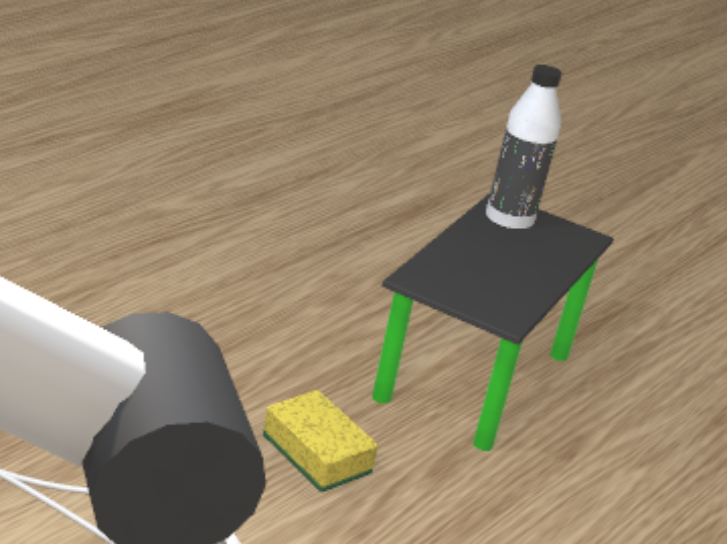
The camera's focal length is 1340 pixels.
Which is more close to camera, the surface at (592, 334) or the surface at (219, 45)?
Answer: the surface at (592, 334)
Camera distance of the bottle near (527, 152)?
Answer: 1.44 meters
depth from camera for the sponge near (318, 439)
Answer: 1.30 meters
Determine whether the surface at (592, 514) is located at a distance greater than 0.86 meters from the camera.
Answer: yep
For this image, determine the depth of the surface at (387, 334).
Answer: 1.39 meters
